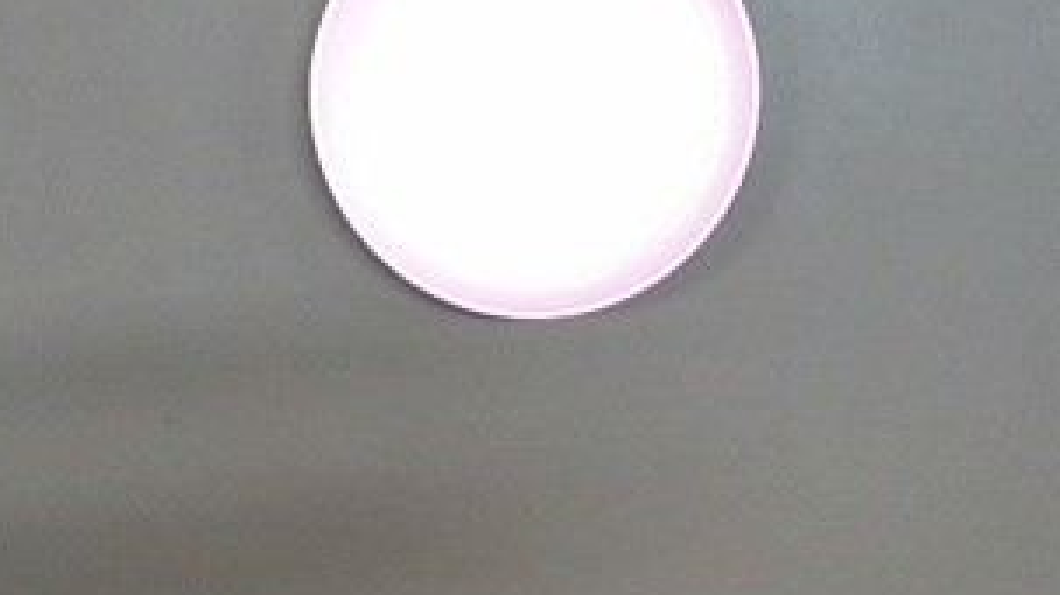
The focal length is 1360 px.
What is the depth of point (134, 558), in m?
0.640
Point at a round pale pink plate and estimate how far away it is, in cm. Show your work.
Location: (536, 54)
Opposite edges: (313, 91), (757, 91)
Size in the image = 757 - 313 = 444 px
Physical size: about 19.3 cm
Depth = focal length * physical size / size in the image = 1360 * 19.3 / 444 = 59.1 cm
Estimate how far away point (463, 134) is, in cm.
60.3
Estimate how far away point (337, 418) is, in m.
0.630
